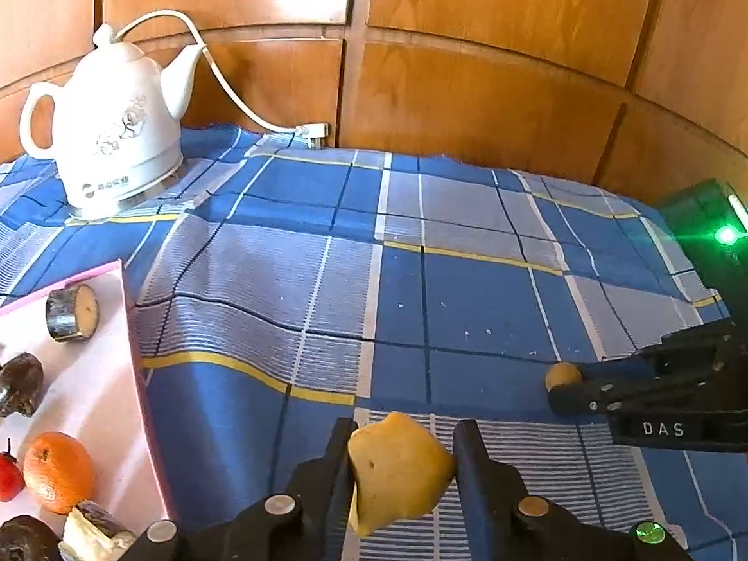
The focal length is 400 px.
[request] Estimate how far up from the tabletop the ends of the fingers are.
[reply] about 67mm
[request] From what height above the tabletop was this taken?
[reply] about 184mm
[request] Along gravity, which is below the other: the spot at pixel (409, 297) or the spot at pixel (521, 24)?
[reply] the spot at pixel (409, 297)
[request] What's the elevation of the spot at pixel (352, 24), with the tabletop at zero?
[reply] about 160mm
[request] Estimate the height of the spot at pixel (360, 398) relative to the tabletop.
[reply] about 0mm
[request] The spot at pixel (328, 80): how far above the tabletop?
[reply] about 81mm
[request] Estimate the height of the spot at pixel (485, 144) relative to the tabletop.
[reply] about 21mm
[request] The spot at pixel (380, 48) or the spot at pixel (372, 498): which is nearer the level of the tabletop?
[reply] the spot at pixel (372, 498)
